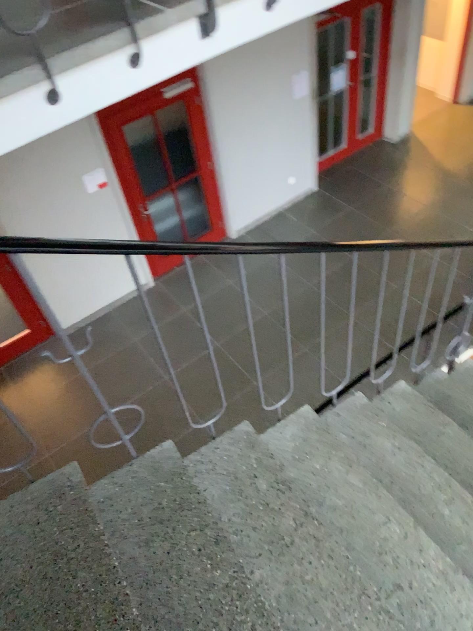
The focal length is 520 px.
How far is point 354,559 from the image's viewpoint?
5.48 ft

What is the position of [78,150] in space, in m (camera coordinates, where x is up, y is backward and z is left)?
(1.48, -4.87, 1.46)

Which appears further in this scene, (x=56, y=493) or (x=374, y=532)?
(x=374, y=532)

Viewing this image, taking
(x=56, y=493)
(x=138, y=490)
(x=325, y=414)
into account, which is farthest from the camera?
(x=325, y=414)

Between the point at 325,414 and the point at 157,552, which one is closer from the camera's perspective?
the point at 157,552

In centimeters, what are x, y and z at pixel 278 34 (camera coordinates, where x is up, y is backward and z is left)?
(100, -190, -16)

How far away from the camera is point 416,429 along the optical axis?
2.35 metres

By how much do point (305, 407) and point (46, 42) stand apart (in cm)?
156

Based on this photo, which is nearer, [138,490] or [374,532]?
[138,490]

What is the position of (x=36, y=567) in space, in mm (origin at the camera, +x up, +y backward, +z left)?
(-675, -1365, 519)

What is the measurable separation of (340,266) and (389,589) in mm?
1031

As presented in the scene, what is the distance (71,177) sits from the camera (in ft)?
16.3

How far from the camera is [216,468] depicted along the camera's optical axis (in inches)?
73.0

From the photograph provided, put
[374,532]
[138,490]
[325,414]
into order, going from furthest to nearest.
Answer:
[325,414] → [374,532] → [138,490]

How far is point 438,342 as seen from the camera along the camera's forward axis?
2652mm

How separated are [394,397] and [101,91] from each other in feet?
6.00

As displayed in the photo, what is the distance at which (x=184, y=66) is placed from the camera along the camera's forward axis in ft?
5.86

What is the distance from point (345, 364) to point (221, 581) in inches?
37.2

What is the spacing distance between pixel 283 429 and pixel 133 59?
1425 mm

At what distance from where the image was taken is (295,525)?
5.59 ft

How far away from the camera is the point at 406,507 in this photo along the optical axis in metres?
1.98

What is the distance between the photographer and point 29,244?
43.9 inches

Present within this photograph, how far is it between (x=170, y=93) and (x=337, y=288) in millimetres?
908
